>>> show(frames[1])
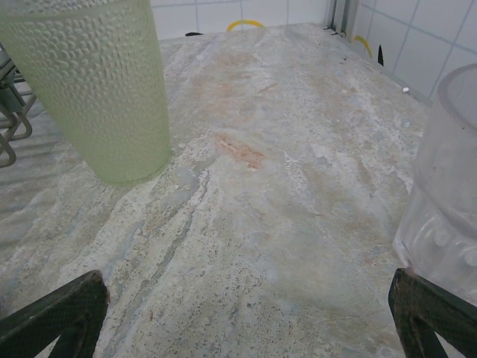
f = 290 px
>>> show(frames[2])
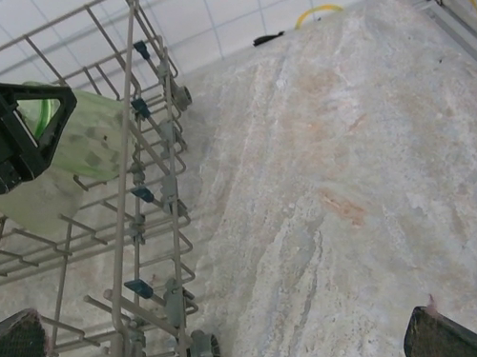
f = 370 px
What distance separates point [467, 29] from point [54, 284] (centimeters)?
Approximately 57.9 cm.
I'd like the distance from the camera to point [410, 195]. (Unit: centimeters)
Approximately 34.5 cm.
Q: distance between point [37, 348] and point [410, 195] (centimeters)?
Approximately 32.9 cm.
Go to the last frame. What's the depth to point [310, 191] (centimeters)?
Approximately 38.0 cm.
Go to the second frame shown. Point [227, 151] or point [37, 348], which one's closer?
Point [37, 348].
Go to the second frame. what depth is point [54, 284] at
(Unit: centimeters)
Approximately 41.3 cm.
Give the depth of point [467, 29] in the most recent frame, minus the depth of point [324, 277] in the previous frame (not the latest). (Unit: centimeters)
32.1 cm.
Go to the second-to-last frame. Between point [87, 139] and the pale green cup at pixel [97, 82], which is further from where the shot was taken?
Point [87, 139].
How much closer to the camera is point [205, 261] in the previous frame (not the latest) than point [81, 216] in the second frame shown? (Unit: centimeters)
28.0 cm.
